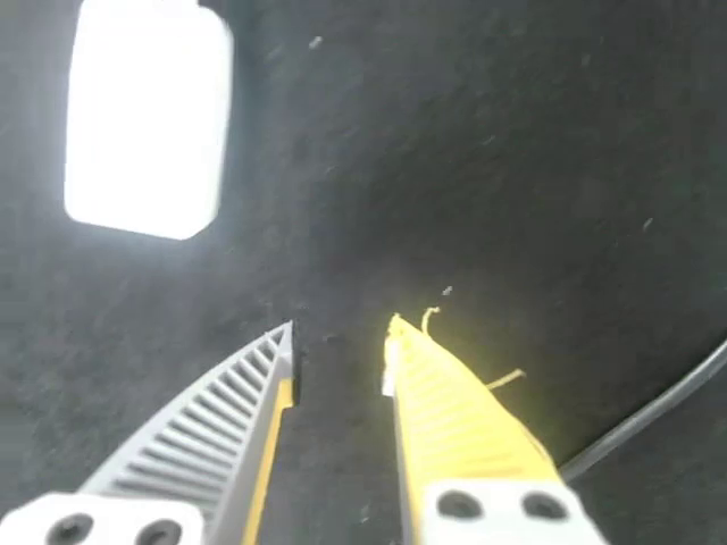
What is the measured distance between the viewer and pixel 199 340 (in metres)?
0.151

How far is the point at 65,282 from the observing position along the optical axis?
0.145 meters

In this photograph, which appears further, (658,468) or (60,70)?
(658,468)

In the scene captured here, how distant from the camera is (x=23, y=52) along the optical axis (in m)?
0.127

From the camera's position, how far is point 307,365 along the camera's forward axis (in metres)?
0.155

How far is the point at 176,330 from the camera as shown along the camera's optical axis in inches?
5.90

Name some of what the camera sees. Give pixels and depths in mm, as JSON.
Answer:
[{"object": "blurred white block", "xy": [149, 119], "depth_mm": 113}]

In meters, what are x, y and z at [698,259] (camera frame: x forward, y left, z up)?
(0.150, -0.100, 0.002)

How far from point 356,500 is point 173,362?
7.5 centimetres

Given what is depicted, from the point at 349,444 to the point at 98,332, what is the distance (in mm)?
83

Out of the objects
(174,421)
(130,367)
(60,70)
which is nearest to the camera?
(174,421)

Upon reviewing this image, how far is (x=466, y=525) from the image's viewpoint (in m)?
0.071

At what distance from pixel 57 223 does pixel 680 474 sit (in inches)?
8.20

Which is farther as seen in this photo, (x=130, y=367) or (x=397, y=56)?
(x=130, y=367)

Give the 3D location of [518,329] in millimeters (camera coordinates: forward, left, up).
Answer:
(154, -50, -19)

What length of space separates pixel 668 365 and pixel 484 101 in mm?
100

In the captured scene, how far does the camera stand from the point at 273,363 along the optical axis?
0.106m

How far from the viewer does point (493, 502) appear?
73 mm
